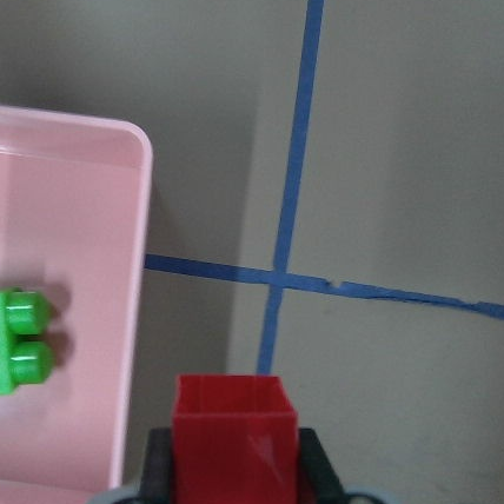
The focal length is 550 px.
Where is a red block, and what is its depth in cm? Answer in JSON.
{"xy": [233, 437], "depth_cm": 13.4}
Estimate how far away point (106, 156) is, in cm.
32.9
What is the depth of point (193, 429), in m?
0.14
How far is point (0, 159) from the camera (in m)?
0.36
